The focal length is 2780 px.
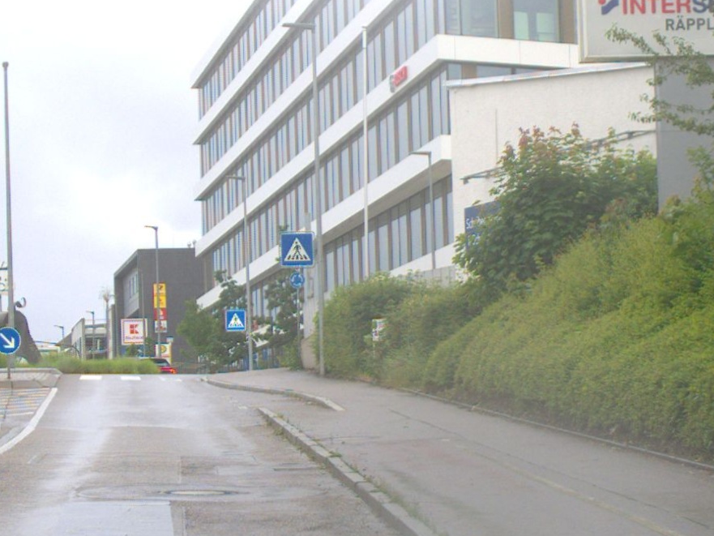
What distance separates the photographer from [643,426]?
2692 cm

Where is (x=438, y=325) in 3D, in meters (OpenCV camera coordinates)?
(1.53, 1.07, 51.94)

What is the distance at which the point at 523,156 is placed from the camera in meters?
55.8

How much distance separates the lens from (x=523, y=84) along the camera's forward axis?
183 ft

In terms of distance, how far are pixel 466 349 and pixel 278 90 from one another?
19.6 metres

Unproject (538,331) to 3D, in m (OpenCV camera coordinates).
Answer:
(2.37, 0.82, 36.34)

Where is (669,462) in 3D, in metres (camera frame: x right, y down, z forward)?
(2.47, 1.53, 22.06)

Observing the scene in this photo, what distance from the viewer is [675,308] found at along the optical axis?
29.1 m

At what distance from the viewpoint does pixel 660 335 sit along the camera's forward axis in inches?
1089

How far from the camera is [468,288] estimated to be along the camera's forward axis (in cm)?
4936

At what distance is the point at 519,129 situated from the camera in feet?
183

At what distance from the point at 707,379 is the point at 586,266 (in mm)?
13048

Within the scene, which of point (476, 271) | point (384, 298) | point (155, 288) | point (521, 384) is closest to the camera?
point (521, 384)

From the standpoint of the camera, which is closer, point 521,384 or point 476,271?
point 521,384

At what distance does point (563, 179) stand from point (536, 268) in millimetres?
1568

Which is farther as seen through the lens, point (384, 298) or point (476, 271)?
point (384, 298)

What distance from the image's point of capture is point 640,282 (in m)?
33.7

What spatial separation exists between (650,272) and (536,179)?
40.1 feet

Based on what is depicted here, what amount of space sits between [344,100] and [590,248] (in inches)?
1098

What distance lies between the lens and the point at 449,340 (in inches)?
1932

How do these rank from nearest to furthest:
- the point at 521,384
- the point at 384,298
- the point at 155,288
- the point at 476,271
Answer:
the point at 521,384
the point at 476,271
the point at 384,298
the point at 155,288

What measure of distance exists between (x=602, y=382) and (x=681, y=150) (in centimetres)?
1646
